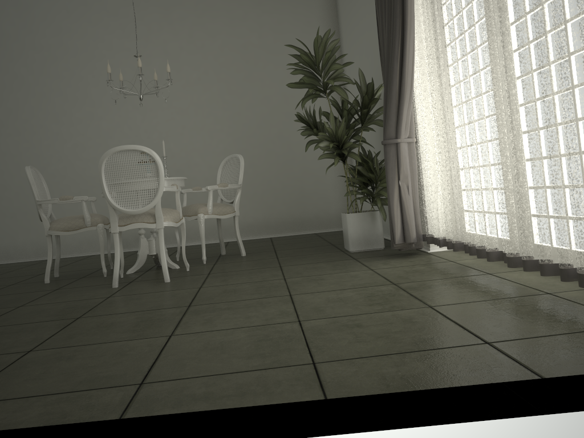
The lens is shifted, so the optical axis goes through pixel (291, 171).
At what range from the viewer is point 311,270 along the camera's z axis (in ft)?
12.4

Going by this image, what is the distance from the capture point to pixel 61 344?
90.1 inches

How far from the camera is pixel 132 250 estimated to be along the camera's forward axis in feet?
22.7

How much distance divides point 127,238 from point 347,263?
13.2 feet

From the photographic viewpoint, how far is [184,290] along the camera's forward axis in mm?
3433

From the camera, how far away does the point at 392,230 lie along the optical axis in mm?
3993

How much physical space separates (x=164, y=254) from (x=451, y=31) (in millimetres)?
2604

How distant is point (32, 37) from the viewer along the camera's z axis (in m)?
6.99

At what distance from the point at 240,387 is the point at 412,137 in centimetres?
290

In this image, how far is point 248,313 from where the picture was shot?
8.42 ft

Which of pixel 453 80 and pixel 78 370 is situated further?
pixel 453 80

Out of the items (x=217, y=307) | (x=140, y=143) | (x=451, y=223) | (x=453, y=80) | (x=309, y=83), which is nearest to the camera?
(x=217, y=307)

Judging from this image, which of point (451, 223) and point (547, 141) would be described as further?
point (451, 223)

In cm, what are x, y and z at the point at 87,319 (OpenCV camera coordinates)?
(-113, 82, 277)

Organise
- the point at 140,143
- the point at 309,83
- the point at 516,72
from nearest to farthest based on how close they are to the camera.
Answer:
the point at 516,72 < the point at 309,83 < the point at 140,143

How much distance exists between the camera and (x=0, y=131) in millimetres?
6892

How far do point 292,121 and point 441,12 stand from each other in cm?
401

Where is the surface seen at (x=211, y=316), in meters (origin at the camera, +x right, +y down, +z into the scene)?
(-0.41, 0.74, 2.58)

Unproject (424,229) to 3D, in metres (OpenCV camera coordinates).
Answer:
(1.09, 0.48, 4.13)

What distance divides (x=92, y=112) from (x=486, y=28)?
18.9ft

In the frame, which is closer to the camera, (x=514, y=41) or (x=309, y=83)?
(x=514, y=41)

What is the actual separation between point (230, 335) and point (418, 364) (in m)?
0.88

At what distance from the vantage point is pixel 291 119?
7.18 metres
